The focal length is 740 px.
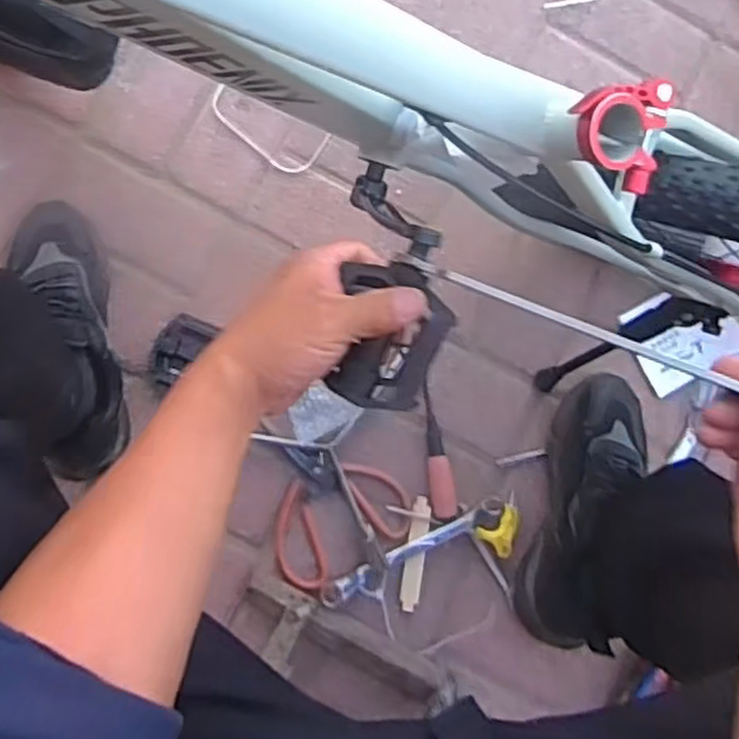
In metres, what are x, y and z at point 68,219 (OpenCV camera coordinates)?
(-0.306, -0.152, 0.722)

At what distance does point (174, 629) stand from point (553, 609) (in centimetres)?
53.6

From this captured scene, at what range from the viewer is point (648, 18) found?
882mm

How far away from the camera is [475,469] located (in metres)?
0.88

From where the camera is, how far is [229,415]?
424mm

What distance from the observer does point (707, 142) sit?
1.618 feet

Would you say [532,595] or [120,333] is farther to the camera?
[532,595]

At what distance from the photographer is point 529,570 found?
87.5 cm

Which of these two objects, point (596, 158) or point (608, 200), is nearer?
point (596, 158)

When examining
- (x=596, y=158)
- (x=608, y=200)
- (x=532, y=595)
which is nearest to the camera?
(x=596, y=158)

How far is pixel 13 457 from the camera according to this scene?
0.41 meters

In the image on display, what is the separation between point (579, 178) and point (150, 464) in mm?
293

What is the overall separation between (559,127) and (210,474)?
268mm

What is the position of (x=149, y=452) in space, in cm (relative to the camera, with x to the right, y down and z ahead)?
(-11.7, 4.1, 40.3)

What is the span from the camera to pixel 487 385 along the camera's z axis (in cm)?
88.2

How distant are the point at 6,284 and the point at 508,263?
545 mm

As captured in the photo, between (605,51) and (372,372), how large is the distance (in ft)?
2.05

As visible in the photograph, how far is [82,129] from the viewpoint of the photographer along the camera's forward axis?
0.78 m

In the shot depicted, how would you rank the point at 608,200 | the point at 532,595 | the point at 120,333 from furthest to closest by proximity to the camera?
the point at 532,595, the point at 120,333, the point at 608,200

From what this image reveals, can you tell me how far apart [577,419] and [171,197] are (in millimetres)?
507

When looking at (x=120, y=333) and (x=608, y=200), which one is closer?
(x=608, y=200)

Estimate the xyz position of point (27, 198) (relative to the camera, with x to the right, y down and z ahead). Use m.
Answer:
(-0.375, -0.187, 0.774)

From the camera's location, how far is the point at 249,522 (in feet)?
2.75
